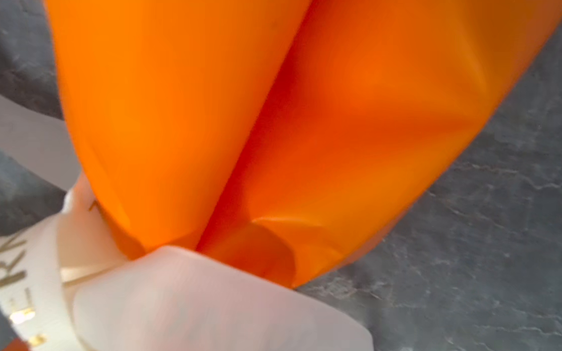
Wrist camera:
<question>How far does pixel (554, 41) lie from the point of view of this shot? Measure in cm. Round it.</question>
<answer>14 centimetres</answer>
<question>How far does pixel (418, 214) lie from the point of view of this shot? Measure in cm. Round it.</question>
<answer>14 centimetres</answer>
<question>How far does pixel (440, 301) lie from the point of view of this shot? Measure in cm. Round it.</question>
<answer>15 centimetres</answer>
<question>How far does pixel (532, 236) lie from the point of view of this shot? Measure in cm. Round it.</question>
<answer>14 centimetres</answer>
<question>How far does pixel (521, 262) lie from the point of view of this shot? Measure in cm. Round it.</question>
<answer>14 centimetres</answer>
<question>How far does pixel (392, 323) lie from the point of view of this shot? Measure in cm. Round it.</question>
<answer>15 centimetres</answer>
